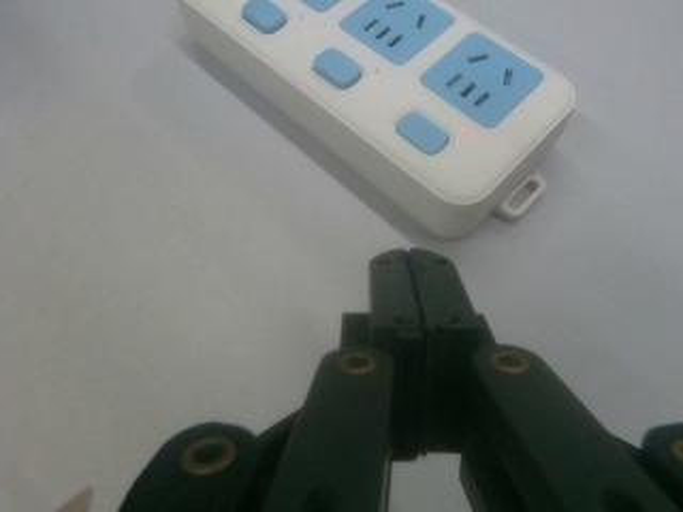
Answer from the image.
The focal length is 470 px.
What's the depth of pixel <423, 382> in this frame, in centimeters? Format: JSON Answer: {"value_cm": 7.9}
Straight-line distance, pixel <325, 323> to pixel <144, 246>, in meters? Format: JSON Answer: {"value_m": 0.079}
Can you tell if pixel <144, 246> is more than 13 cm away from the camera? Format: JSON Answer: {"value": true}
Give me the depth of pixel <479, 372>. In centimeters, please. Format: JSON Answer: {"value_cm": 6.9}
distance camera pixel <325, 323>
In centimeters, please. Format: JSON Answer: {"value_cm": 16.7}
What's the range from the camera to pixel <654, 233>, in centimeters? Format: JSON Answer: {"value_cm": 16.9}
